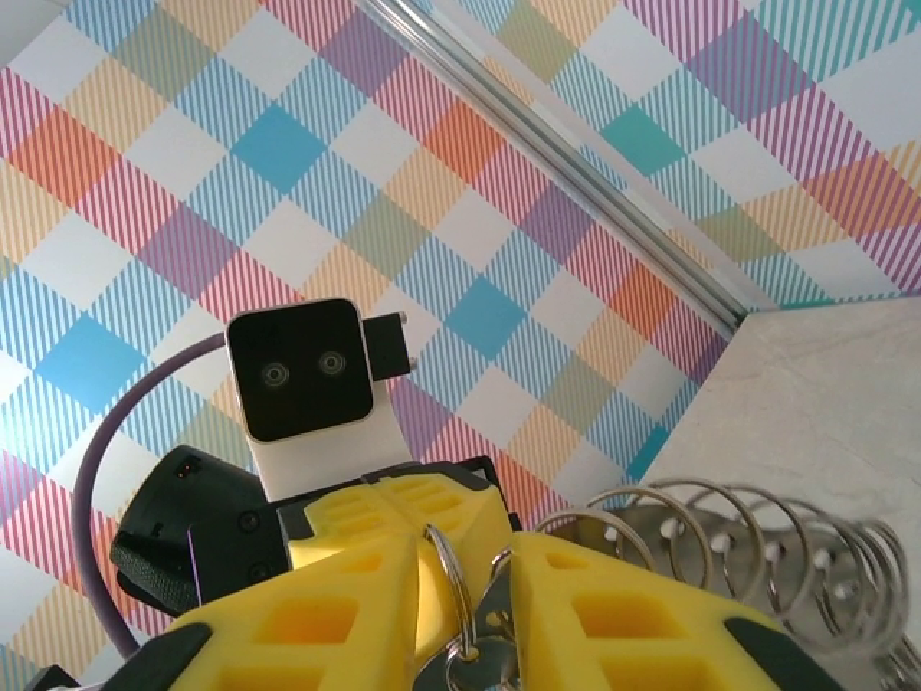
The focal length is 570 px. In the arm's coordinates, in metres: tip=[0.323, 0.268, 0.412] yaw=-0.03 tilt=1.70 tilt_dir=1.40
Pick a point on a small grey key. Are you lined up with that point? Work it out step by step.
Small grey key: pixel (468, 665)
Spot straight below the gripper: below the image
Gap right in the image ≈ -0.018 m
Gap up in the image ≈ 0.004 m
Image right, in the arm's axes = (cos(yaw), sin(yaw)) = (cos(-0.03), sin(-0.03)) = (1.000, -0.030)
Image up, in the arm's axes = (-sin(yaw), cos(yaw)) = (0.030, 1.000)
Move = gap right × image right + gap up × image up = -0.018 × (1.000, -0.030) + 0.004 × (0.030, 1.000) = (-0.018, 0.005) m
Goal = tip + move = (0.323, 0.268) + (-0.018, 0.005) = (0.305, 0.273) m
Length of the move = √((-0.018)² + 0.005²) = 0.019 m
Lined up (within 0.02 m)? 0.019 < 0.02, so yes
